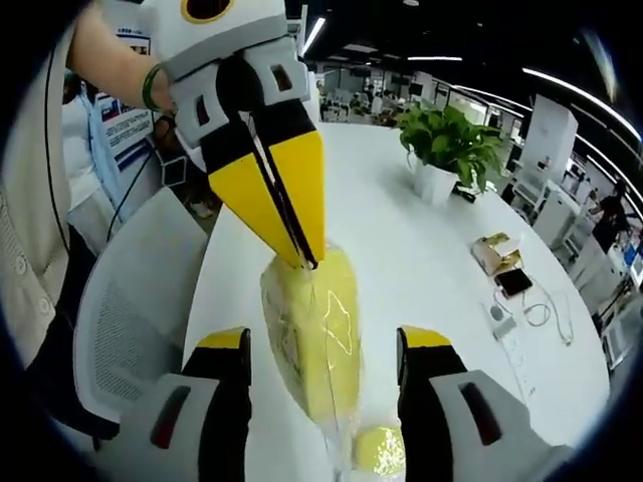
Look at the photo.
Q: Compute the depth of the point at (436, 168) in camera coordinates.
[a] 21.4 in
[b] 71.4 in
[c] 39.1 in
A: [a] 21.4 in
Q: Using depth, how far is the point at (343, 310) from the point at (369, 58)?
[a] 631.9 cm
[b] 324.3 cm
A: [a] 631.9 cm
